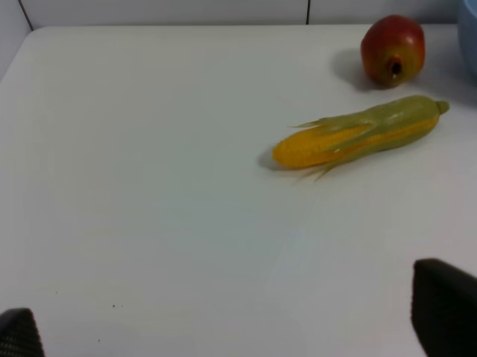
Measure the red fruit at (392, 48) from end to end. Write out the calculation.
Actual size ≈ 7.4 cm
Endpoints: (392, 15), (392, 86)
Apparent size = 86 − 15 = 71 px
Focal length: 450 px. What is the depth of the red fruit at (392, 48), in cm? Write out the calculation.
Depth = focal length × actual size / apparent size = 450 × 7.4 / 71 = 46.9 cm
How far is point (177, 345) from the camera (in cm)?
33.0
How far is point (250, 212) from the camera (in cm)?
40.7
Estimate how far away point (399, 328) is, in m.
0.34
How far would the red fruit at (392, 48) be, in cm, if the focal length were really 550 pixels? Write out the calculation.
Depth = focal length × actual size / apparent size = 550 × 7.4 / 71 = 57.3 cm
